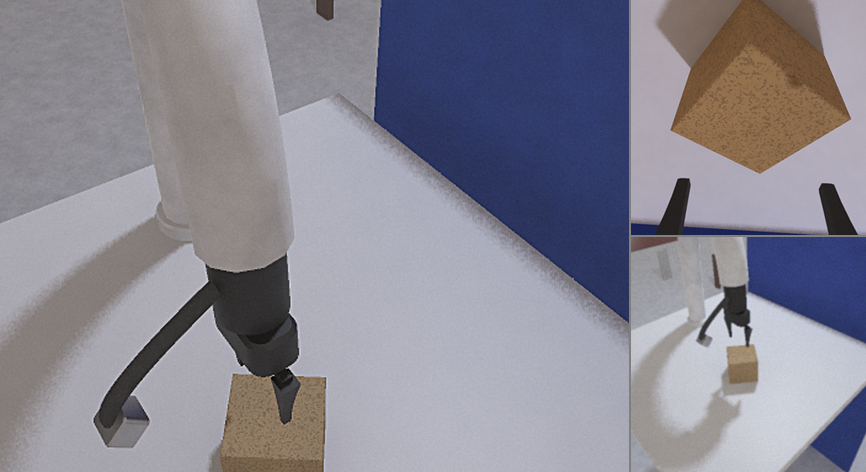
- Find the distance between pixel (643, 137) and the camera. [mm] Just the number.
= 299
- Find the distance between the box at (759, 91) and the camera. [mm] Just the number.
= 141
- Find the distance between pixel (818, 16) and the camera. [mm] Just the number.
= 191
